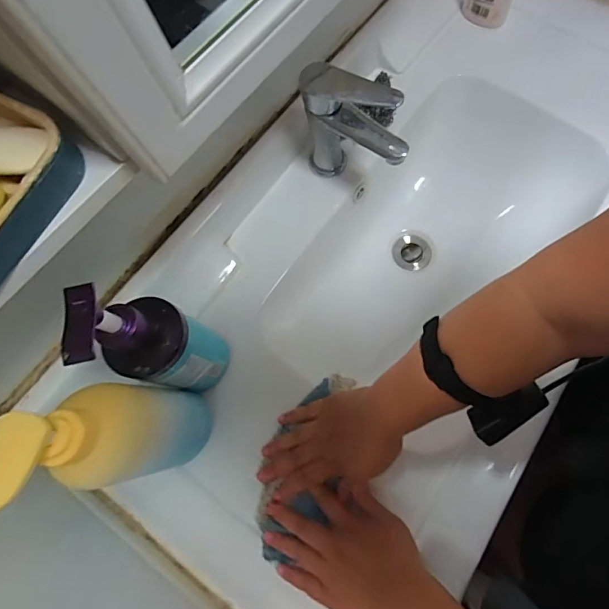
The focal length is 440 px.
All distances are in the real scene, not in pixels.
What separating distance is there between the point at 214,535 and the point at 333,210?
1.320 ft

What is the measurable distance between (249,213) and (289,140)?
10.8cm

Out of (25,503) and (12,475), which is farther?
(25,503)

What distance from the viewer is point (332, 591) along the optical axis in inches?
17.08

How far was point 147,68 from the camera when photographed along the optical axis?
0.706 feet

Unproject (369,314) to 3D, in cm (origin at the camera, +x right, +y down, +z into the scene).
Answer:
(10.3, 1.2, 68.0)

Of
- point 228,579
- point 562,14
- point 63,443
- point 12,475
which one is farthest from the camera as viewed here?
point 562,14

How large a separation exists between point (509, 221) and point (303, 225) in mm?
294

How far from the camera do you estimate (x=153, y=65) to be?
21.6 centimetres

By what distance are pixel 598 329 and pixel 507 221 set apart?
0.36m

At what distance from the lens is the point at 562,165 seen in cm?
54.3

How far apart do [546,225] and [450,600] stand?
1.513 ft

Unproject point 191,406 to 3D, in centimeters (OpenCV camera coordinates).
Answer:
(-10.7, 9.7, 47.5)

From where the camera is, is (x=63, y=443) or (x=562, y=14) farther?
(x=562, y=14)

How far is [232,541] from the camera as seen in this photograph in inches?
19.32

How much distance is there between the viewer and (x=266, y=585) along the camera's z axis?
1.540 feet

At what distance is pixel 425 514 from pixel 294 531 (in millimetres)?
131

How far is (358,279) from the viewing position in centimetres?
66.9

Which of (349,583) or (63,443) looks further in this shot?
(349,583)

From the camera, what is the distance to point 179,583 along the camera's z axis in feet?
1.49

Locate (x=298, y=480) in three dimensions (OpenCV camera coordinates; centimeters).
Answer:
(-0.1, 17.6, 48.7)

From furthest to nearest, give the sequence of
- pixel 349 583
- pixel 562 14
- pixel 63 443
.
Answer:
pixel 562 14, pixel 349 583, pixel 63 443

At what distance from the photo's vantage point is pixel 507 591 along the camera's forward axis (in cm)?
33.3
